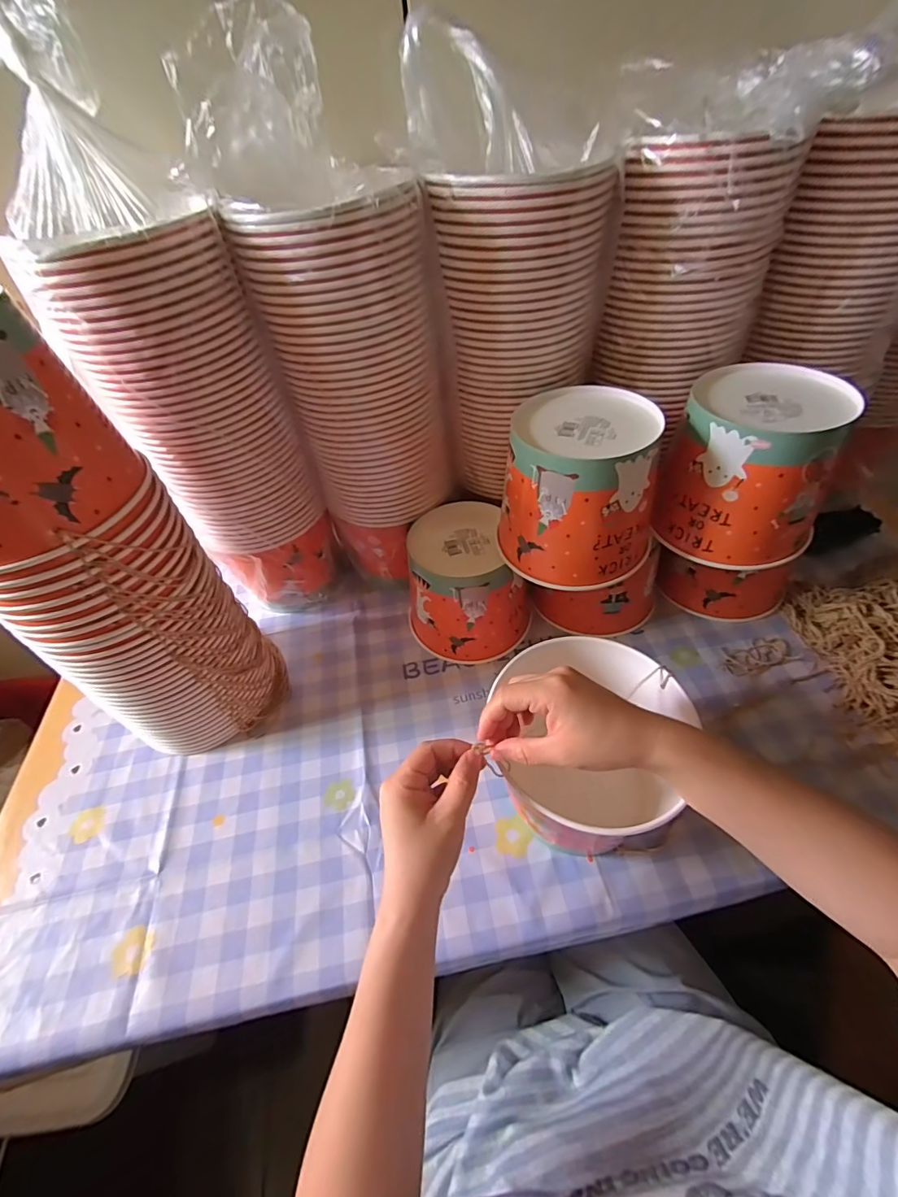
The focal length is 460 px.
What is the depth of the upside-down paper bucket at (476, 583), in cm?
56.4
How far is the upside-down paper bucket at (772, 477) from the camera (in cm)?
44.8
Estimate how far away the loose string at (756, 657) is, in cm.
54.3
